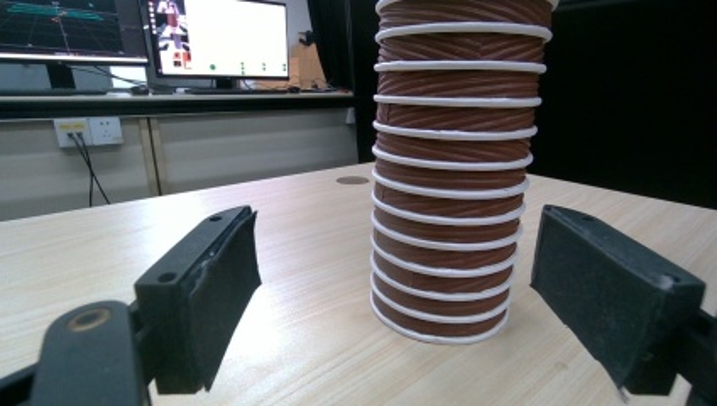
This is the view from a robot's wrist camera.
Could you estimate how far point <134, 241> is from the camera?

33.1cm

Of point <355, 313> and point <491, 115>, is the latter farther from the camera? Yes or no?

no

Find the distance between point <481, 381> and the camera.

17.7cm

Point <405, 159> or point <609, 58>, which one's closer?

point <405, 159>

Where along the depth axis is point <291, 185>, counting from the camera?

52.0cm

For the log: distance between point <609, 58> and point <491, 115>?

69.5cm

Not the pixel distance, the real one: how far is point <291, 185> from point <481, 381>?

39.3cm

